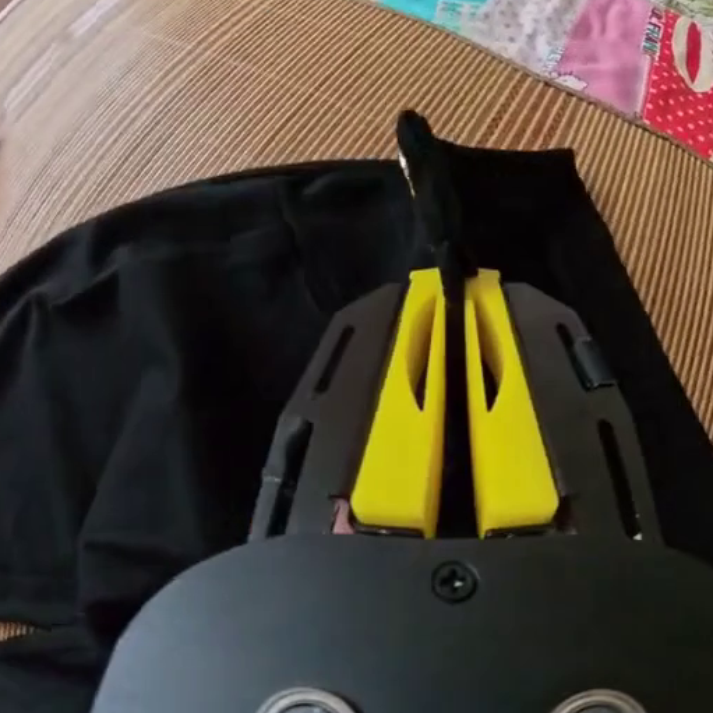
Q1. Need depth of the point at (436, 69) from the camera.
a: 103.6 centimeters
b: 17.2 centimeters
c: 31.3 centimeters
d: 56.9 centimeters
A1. c

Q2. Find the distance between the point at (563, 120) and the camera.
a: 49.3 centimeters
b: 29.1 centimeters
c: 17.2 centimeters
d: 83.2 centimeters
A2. b

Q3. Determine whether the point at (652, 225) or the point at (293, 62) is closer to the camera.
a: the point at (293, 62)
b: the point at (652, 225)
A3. b

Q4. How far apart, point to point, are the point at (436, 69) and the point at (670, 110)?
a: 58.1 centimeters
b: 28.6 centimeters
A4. b

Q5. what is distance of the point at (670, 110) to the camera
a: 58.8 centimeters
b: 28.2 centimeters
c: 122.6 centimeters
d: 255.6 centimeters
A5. b

